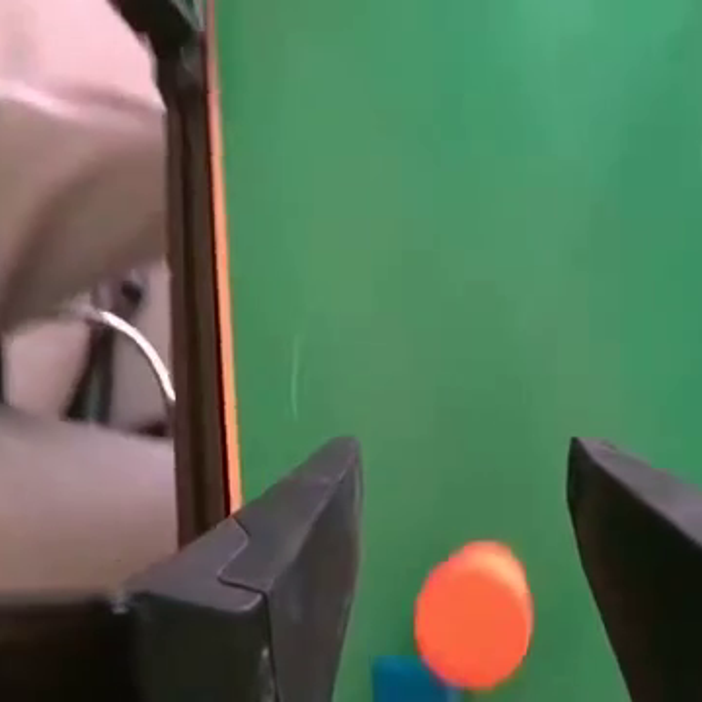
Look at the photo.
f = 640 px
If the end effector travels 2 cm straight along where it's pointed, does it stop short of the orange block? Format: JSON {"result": true}
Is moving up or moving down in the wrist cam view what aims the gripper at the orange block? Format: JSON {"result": "down"}
